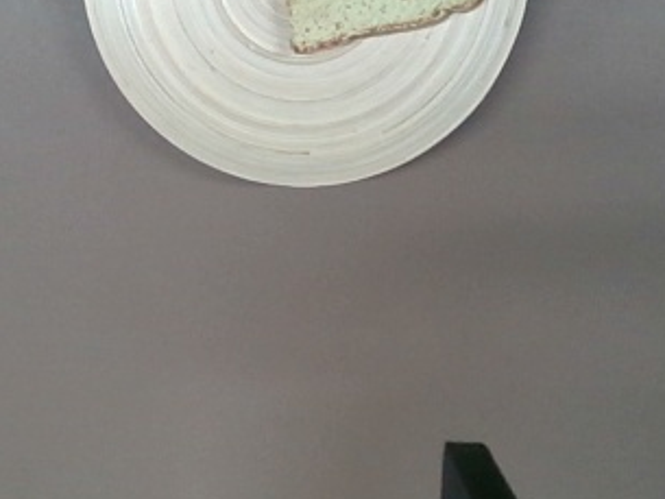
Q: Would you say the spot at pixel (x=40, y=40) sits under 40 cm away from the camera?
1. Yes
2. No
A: 2
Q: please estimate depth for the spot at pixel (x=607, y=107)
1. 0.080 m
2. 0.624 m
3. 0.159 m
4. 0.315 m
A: 2
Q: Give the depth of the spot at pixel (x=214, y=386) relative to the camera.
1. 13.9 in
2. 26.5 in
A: 2
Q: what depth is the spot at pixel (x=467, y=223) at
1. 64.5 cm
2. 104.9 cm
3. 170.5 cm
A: 1
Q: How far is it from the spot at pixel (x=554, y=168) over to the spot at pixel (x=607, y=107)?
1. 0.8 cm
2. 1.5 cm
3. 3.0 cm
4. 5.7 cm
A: 4
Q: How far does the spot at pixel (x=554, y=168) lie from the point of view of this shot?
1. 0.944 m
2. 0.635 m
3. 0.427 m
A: 2
